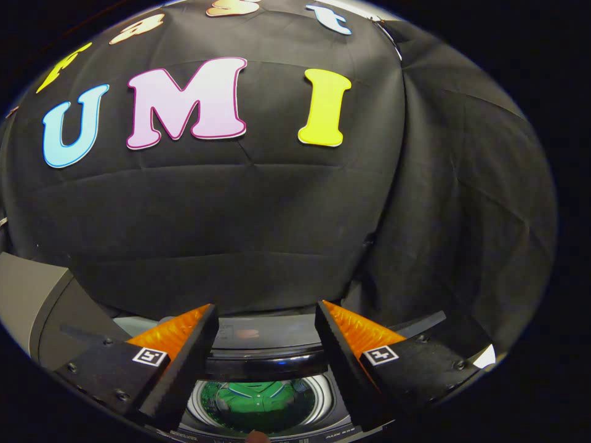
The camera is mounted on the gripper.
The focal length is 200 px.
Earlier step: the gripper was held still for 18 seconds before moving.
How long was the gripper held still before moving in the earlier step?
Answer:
The gripper was held still for 18 seconds.
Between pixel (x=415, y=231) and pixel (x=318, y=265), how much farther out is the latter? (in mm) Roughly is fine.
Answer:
approximately 191 millimetres
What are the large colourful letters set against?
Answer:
A black cloth backdrop
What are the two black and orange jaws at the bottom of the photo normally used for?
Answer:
Gripping and picking things up
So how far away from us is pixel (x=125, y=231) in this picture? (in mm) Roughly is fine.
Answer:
approximately 502 millimetres
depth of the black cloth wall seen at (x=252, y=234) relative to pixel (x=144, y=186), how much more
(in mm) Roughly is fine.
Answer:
approximately 214 millimetres
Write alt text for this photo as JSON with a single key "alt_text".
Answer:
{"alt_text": "Fisheye view of colourful letters on black fabric, with two black and orange gripper jaws in the foreground"}
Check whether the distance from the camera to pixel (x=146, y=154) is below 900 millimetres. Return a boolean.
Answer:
true
